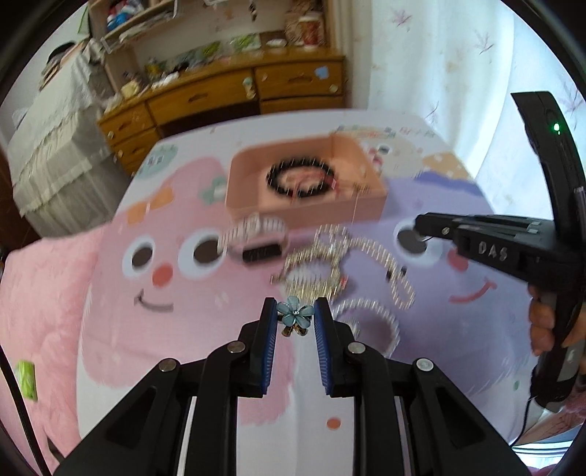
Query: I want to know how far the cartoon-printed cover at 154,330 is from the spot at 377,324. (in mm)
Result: 245 millimeters.
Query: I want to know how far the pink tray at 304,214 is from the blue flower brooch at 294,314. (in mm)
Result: 138 millimeters.
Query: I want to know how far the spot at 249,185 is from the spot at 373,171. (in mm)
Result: 170 millimeters.
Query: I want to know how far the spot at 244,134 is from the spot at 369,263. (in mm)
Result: 349 millimeters.
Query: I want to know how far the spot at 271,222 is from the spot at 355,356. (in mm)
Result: 163 millimeters.
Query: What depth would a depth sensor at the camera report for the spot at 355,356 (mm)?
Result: 68 millimeters.
